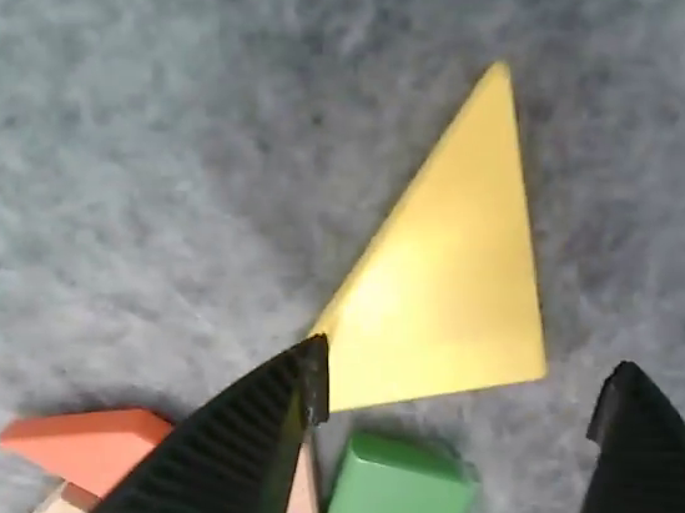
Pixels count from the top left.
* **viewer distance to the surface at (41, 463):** 150 mm
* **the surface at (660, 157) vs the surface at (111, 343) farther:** the surface at (111, 343)
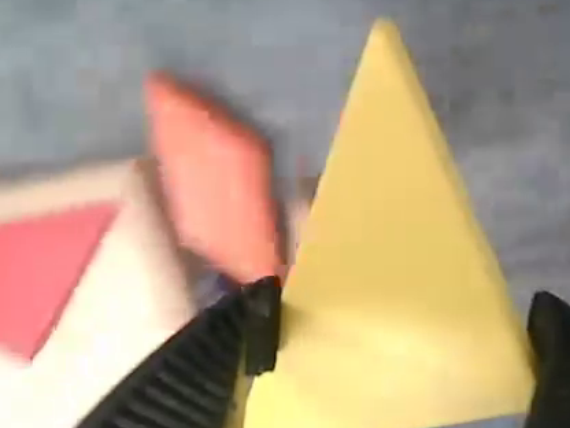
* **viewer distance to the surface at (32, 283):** 201 mm
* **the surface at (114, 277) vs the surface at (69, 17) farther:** the surface at (114, 277)
